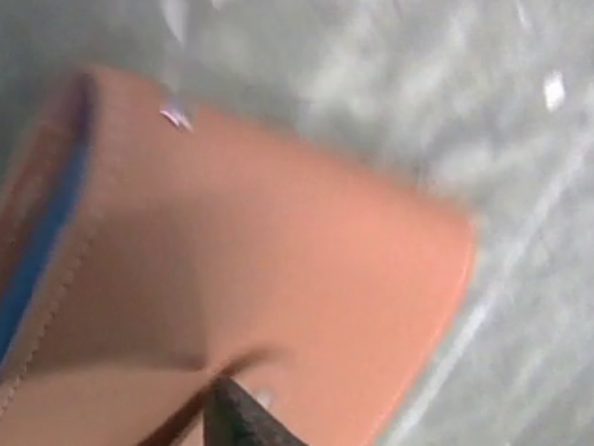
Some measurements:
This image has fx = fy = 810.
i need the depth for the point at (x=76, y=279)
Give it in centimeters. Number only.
12.7
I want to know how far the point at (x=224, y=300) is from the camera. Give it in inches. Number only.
5.9
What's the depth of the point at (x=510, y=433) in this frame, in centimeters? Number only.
32.0
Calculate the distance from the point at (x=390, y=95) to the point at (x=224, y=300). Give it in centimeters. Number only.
6.3
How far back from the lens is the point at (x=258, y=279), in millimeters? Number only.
152
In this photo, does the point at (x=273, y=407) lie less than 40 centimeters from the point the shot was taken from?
yes
